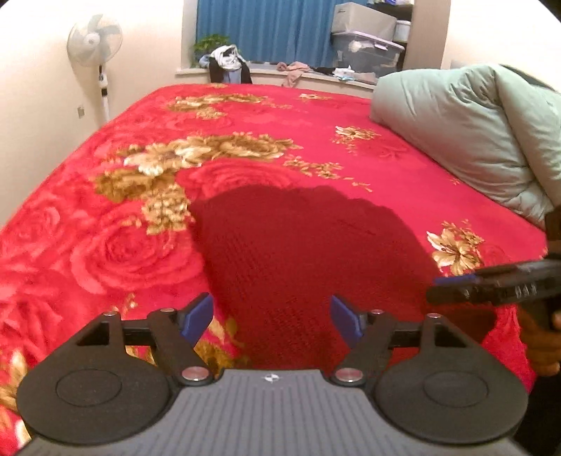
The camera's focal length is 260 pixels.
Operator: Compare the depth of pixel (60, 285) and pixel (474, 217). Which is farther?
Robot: Pixel (474, 217).
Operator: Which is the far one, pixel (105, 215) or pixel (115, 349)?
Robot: Pixel (105, 215).
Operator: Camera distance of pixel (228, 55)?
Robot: 160.6 centimetres.
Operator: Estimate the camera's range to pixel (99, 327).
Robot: 7.7 centimetres.
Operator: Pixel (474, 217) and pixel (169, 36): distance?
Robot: 212.5 centimetres.
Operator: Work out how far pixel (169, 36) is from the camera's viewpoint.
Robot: 141.8 centimetres.
